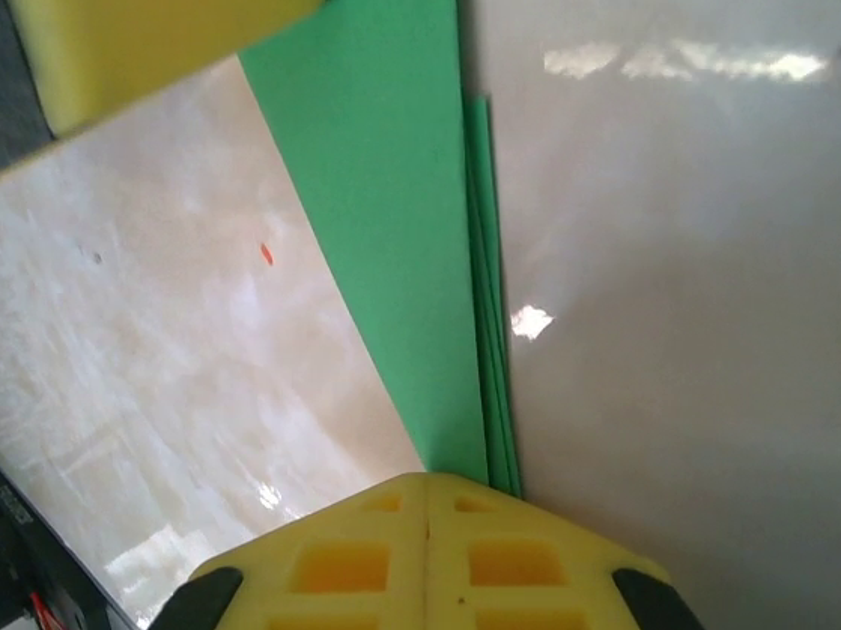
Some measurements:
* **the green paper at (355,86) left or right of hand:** Left
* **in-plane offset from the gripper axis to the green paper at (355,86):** 0.010 m left, 0.061 m up
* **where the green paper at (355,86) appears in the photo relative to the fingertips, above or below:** Above
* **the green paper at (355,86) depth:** 0.078 m
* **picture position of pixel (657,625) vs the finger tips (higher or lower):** Lower
